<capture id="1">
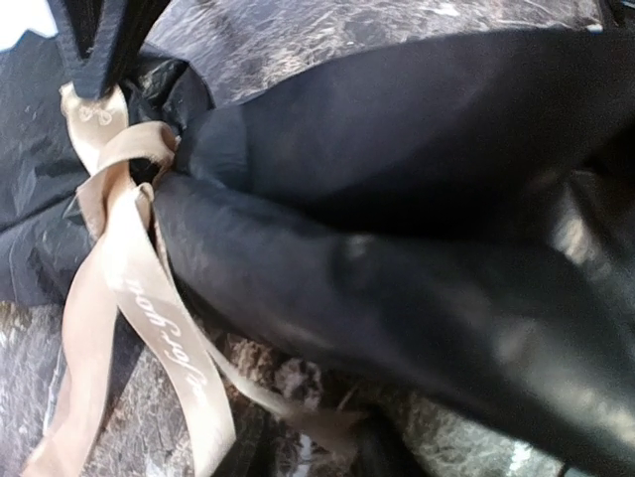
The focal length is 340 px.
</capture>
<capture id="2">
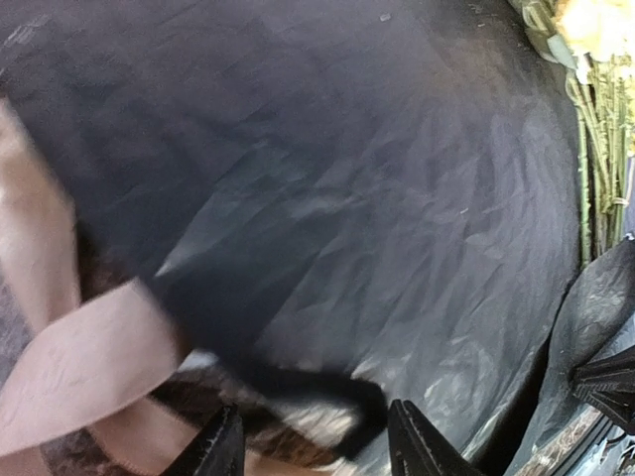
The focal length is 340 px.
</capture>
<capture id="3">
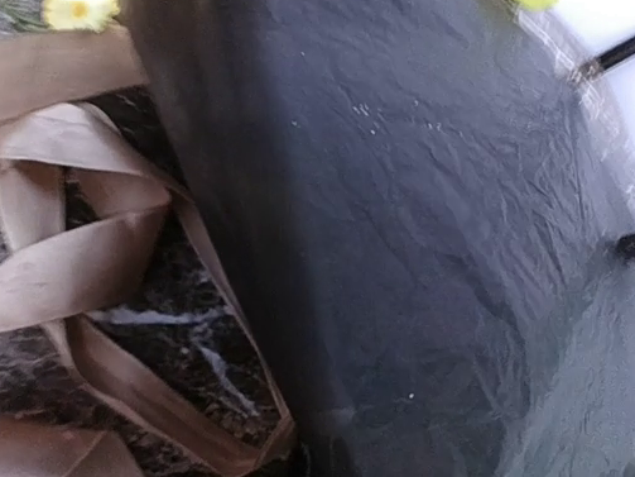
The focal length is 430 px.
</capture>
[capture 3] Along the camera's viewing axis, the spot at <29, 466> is 8.9cm out.
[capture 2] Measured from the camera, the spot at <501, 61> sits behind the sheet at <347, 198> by 4.2cm.
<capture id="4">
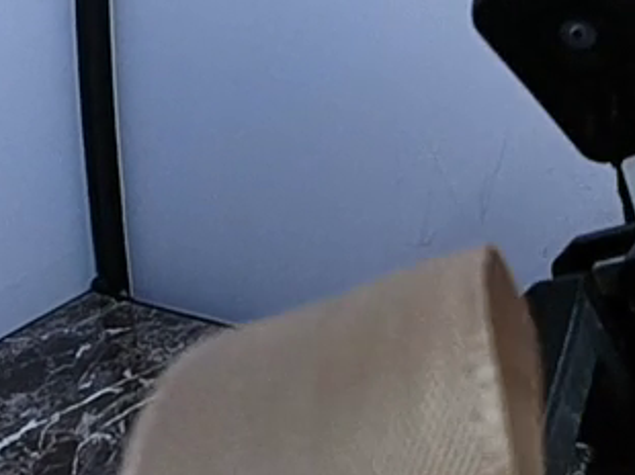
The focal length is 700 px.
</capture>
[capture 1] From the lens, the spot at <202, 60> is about 24.5cm away.
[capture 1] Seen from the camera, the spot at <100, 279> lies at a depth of 10.7cm.
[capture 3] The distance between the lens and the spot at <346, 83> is 18.0cm.
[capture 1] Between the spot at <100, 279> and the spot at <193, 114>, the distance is 8.3cm.
